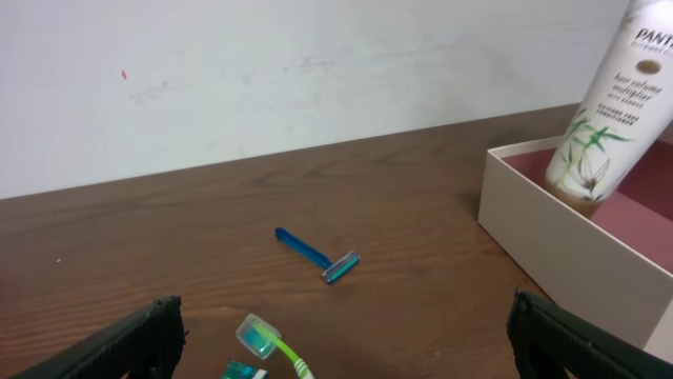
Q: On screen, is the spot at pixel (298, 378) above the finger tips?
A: no
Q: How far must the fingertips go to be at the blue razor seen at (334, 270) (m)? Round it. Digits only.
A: 0.24
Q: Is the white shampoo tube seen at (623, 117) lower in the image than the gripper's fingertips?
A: no
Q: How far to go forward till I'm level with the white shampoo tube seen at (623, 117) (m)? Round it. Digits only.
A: 0.16
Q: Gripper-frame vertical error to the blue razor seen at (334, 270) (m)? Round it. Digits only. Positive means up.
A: -0.15
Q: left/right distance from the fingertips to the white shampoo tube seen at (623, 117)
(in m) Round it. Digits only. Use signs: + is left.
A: -0.20
